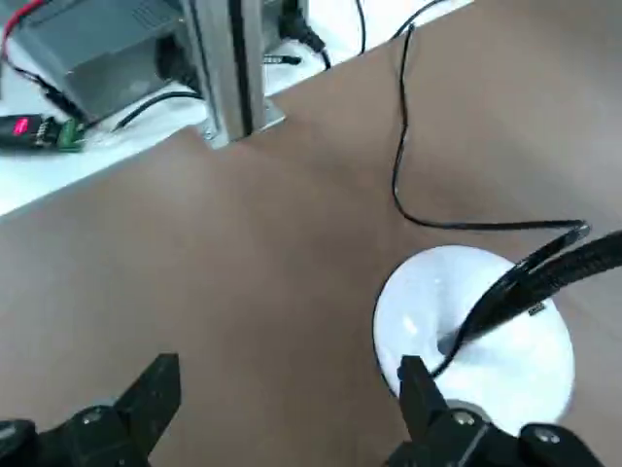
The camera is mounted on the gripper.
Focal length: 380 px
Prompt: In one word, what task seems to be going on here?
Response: Unclear

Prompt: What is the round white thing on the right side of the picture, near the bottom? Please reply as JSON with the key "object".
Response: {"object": "round white base with a black flexible stem"}

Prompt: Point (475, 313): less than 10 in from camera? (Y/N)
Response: Y

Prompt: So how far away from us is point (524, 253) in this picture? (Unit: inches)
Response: 12.0 in

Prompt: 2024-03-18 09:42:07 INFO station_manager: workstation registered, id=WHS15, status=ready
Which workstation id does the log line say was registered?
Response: Workstation id WHS15

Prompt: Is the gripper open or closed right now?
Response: The gripper is open, with a wide gap between its two black fingers.

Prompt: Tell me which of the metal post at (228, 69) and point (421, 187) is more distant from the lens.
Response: Point (421, 187)

